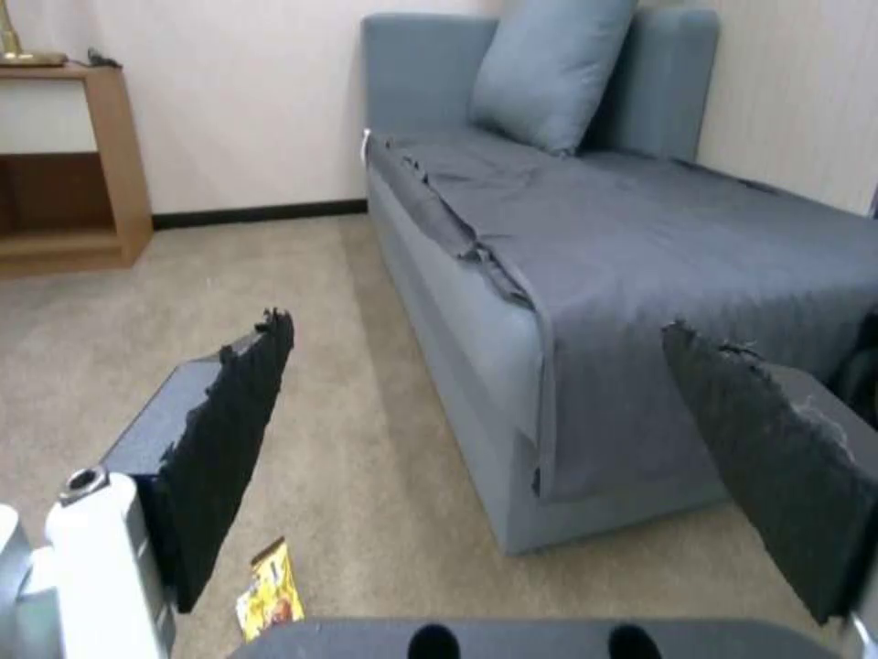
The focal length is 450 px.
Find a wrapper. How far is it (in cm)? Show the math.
Location: (270, 590)
Edge pixels: (239, 596), (294, 582)
Apparent size = √((294 − 239)² + (596 − 582)²) = 57 px
Real size ≈ 7.6 cm
Distance = focal length × real size / apparent size = 450 × 7.6 / 57 = 60.0 cm
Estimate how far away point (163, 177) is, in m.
1.66
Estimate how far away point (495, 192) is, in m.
0.85
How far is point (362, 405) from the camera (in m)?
0.92
